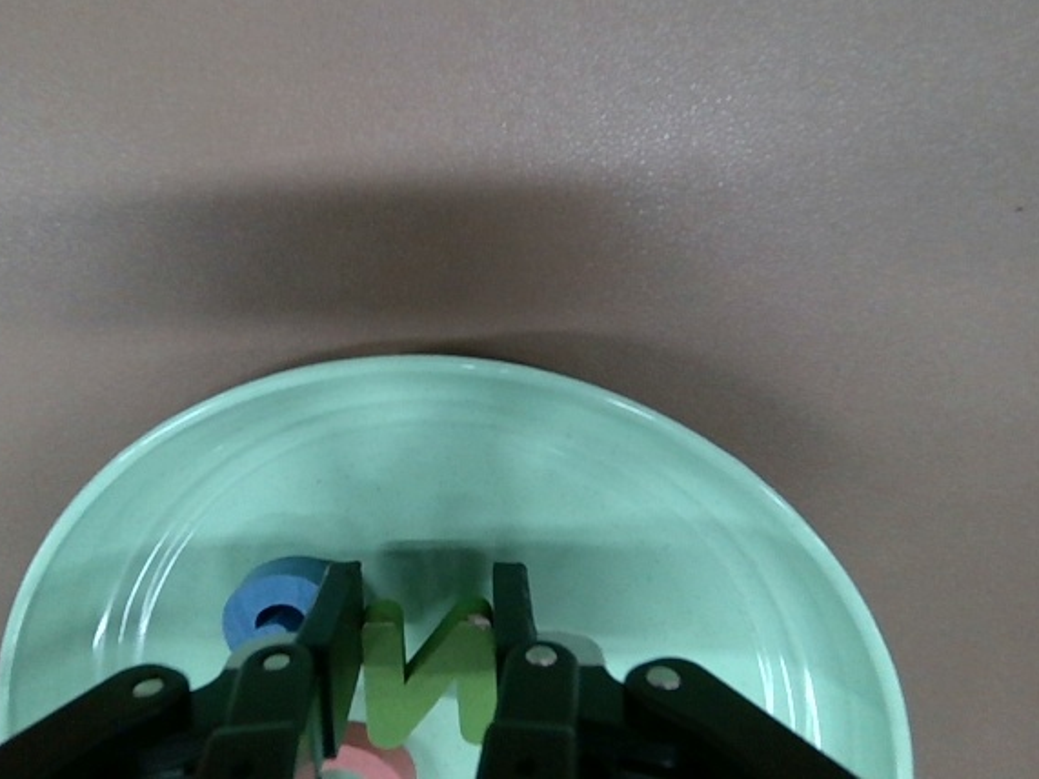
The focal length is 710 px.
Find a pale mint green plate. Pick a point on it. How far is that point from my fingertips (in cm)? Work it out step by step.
Where the fingertips would meet: at (425, 601), depth ≈ 16.4 cm
Pale mint green plate: at (417, 468), depth ≈ 15.5 cm
Forward = object depth - fingertip depth = 15.5 - 16.4 = -0.9 cm
Right of the fingertips ≈ -0.1 cm
Down from the fingertips ≈ -3.3 cm
Distance = √(forward² + right² + down²) = √((-0.9)² + (-0.1)² + (-3.3)²) = 3.4 cm
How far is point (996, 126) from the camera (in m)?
0.136
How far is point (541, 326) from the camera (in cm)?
15.2
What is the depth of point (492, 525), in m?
0.158
